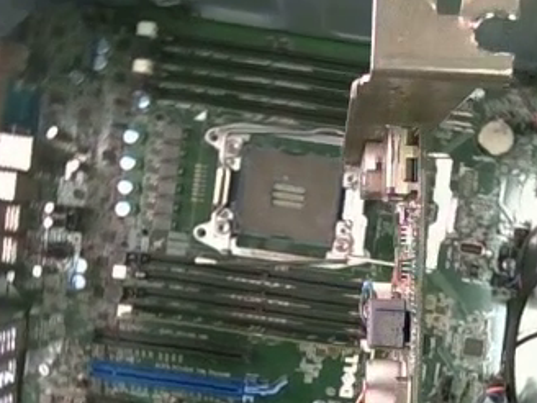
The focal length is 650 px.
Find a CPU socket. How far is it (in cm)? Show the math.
Pixel: (285, 202)
Endpoints: (215, 187), (363, 204)
Size in the image = √((363 - 215)² + (204 - 187)²) = 149 px
Physical size ≈ 8.5 cm
Distance from the camera = focal length × physical size / size in the image = 650 × 8.5 / 149 = 37.1 cm
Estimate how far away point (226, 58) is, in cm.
36.4
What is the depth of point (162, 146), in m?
0.36
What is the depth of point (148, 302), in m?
0.38
